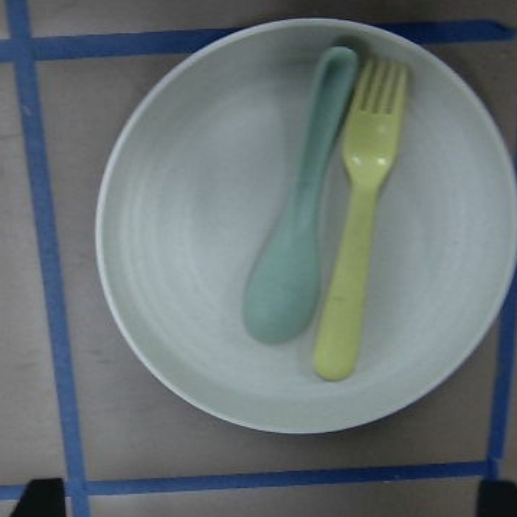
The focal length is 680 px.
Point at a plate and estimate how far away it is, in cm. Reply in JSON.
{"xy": [198, 178], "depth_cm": 33.7}
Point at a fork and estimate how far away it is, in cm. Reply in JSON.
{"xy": [374, 116], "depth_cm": 31.2}
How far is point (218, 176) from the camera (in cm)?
33.7
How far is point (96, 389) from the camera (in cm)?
37.6
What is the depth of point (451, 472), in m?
0.403
